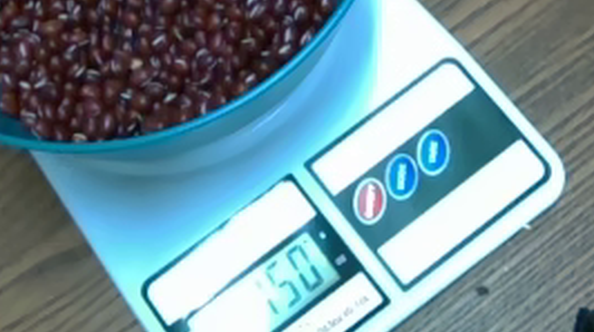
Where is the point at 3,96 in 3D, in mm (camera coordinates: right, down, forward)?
(-99, -23, 236)

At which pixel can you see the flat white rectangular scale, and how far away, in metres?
[441,190], 0.262 metres

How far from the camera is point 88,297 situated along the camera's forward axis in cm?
27.6

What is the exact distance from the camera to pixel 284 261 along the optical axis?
258mm

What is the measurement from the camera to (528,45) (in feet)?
0.962

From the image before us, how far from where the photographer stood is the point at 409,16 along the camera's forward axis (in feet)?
0.903

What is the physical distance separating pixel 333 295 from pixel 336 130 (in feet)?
0.191

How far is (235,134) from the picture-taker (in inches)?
9.72

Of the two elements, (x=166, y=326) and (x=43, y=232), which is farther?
(x=43, y=232)

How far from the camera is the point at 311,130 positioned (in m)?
0.266

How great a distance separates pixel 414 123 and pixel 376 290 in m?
0.061

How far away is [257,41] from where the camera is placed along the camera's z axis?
0.790 feet

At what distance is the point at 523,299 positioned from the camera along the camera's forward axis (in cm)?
26.8

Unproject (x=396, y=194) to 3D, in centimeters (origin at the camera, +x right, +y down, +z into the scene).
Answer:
(3.4, 1.0, 26.2)

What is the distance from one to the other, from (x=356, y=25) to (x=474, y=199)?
7.6cm

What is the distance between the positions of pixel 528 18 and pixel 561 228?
0.276 feet

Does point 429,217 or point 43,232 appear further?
point 43,232

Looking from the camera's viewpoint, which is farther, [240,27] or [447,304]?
[447,304]
